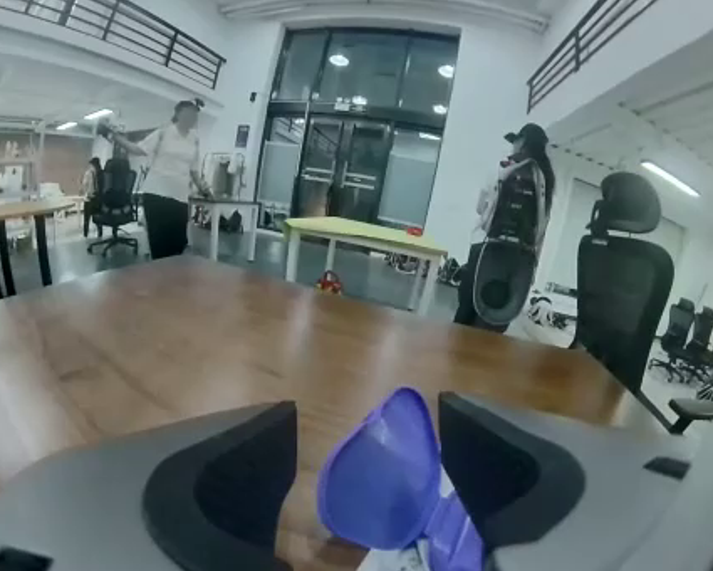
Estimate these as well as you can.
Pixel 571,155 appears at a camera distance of 3.05 meters.
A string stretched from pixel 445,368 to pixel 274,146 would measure 5.09 meters.
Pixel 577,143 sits 2.56 meters from the camera.
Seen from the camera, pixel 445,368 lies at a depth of 0.32 meters.
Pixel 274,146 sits 4.30 meters from the camera.
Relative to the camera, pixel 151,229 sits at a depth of 1.65 meters.
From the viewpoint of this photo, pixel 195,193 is 2.11 meters away.
